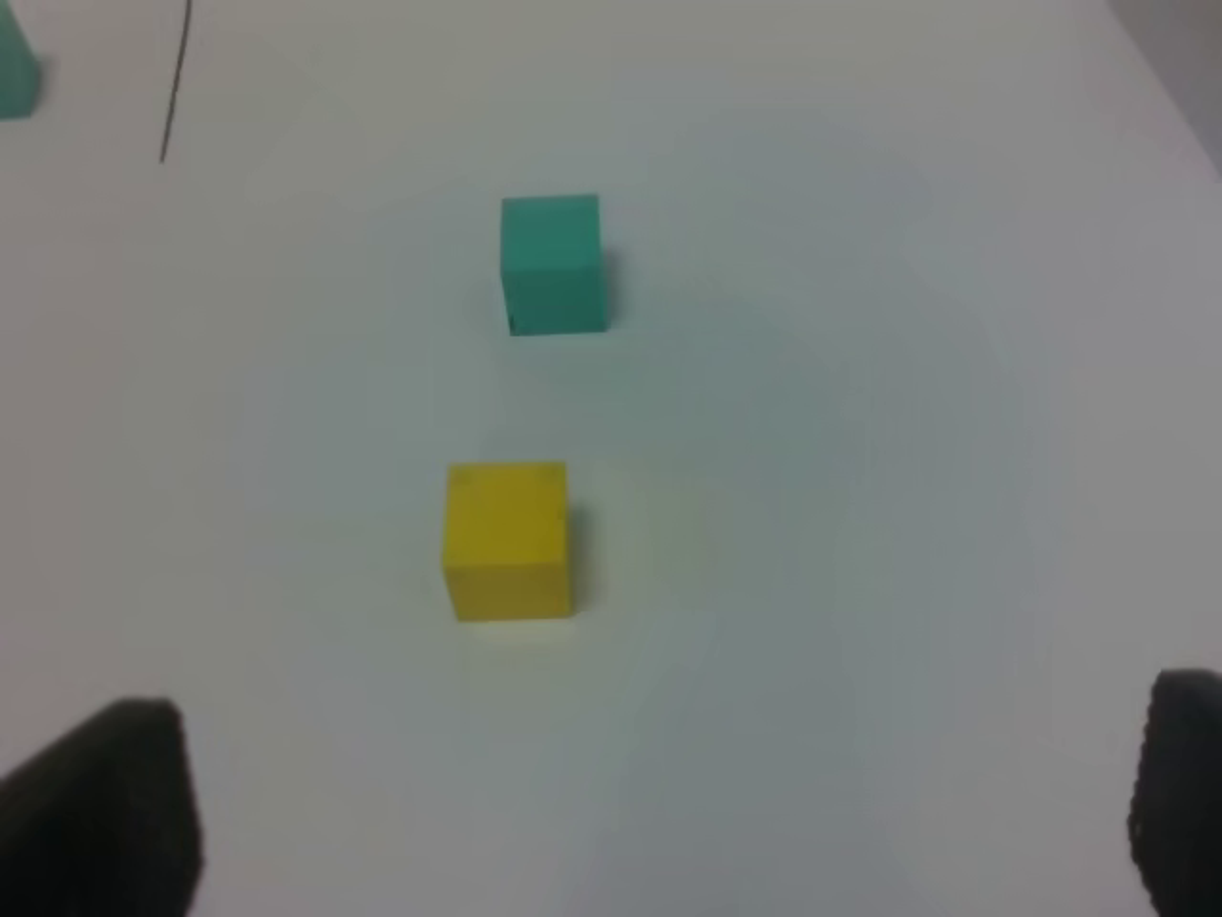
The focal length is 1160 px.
[request] When handing tools across in bottom-to-top image order, which of the yellow cube seen at (x=506, y=511) or the teal cube seen at (x=554, y=285) passes over first?
[reply] the yellow cube
[request] If you swept your eyes down from the top edge of the picture, which of the yellow cube seen at (x=506, y=511) or the teal cube seen at (x=554, y=285) would you come to first?
[reply] the teal cube
